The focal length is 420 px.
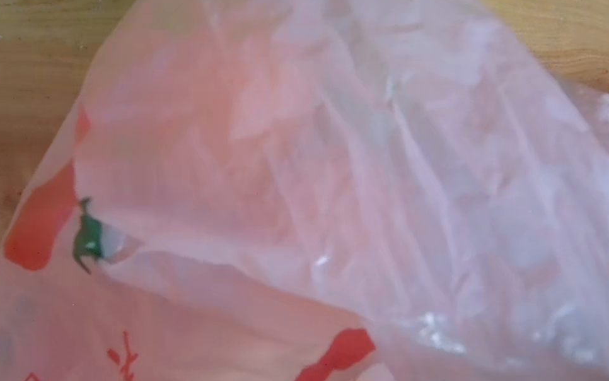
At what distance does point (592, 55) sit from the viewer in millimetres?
339

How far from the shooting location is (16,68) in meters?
0.187

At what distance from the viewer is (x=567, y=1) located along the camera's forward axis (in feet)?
1.115

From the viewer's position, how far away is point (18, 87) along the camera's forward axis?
186mm

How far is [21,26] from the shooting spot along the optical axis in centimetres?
19.2

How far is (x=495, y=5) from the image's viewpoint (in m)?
0.309

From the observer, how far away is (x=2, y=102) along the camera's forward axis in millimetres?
182

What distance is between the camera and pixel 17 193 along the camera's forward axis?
17.5 cm

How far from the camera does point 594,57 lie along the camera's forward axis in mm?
339
